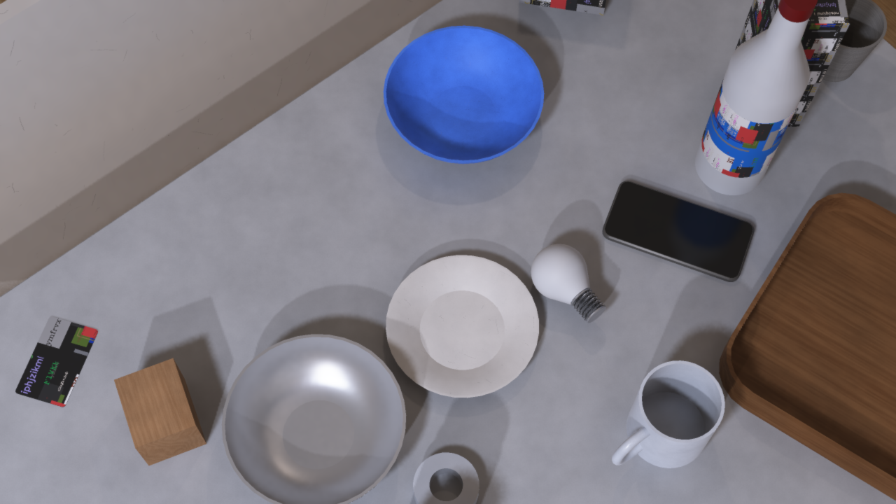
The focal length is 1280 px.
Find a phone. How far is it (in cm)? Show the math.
Pixel: (678, 231)
Endpoints: (611, 207), (746, 254)
Size in pixels = √((746 − 611)² + (254 − 207)²) = 143 px
Actual size ≈ 14.8 cm
Distance = focal length × actual size / size in pixels = 1280 × 14.8 / 143 = 132.5 cm
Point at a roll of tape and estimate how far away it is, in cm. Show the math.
Pixel: (446, 467)
Endpoints: (414, 478), (477, 478)
Size in pixels = 477 − 414 = 63 px
Actual size ≈ 6.1 cm
Distance = focal length × actual size / size in pixels = 1280 × 6.1 / 63 = 123.9 cm
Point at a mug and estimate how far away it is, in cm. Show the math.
Pixel: (673, 412)
Endpoints: (654, 465), (697, 364)
Size in pixels = √((697 − 654)² + (465 − 364)²) = 110 px
Actual size ≈ 10.8 cm
Distance = focal length × actual size / size in pixels = 1280 × 10.8 / 110 = 125.7 cm
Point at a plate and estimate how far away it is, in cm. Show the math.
Pixel: (462, 326)
Endpoints: (386, 326), (538, 326)
Size in pixels = 538 − 386 = 152 px
Actual size ≈ 15.4 cm
Distance = focal length × actual size / size in pixels = 1280 × 15.4 / 152 = 129.7 cm
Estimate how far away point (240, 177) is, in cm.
137.8
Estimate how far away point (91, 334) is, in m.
1.300
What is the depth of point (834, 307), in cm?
131.4
